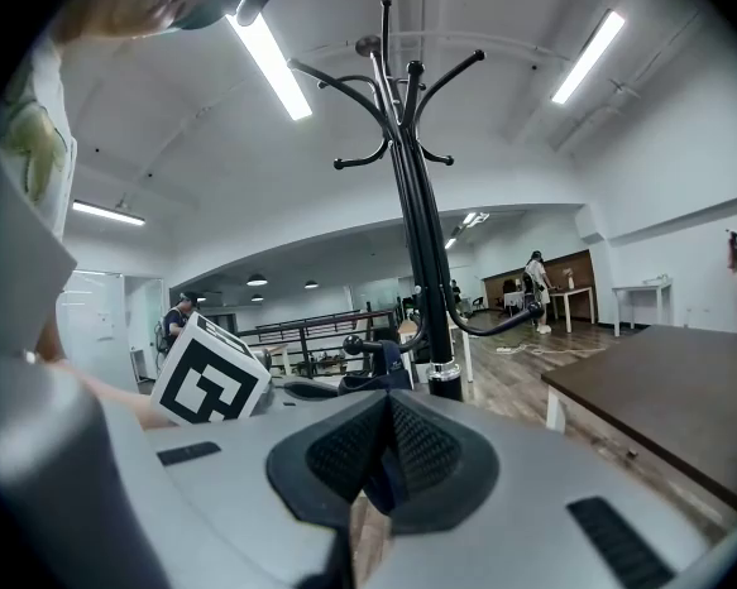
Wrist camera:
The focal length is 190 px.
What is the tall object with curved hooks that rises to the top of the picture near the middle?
It is a coat rack.
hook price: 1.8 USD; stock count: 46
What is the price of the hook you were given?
The hook price is 1.8 USD.
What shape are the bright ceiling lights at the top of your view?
Long, thin rectangles
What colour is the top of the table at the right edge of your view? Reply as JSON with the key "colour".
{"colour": "brown"}
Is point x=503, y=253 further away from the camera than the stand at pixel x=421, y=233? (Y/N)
Y
